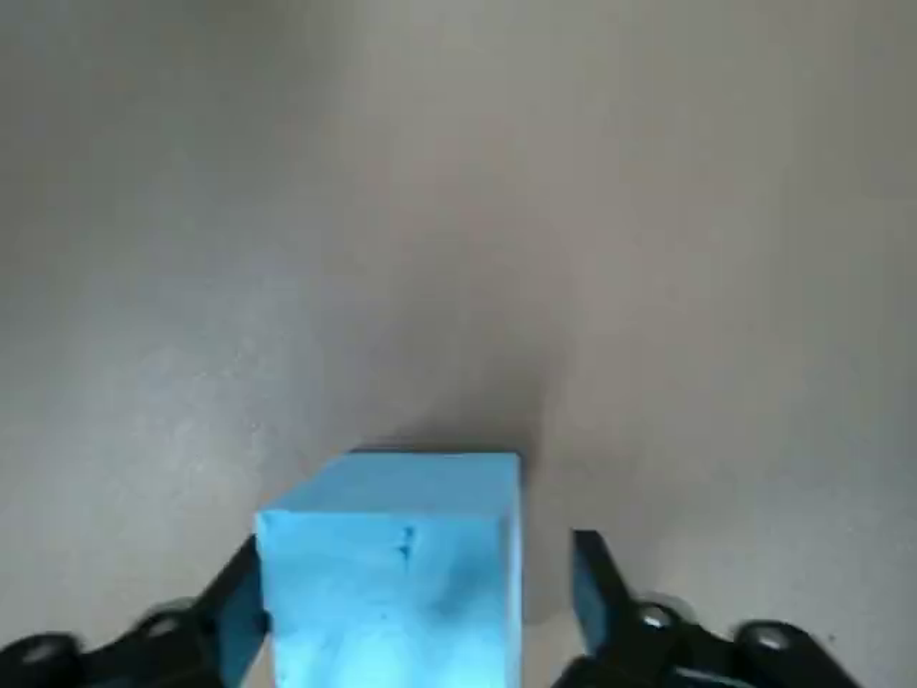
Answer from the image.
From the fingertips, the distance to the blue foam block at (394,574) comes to 3cm.
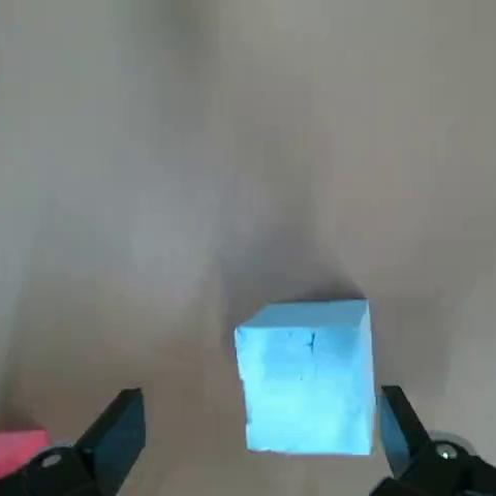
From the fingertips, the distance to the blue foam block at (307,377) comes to 3cm.
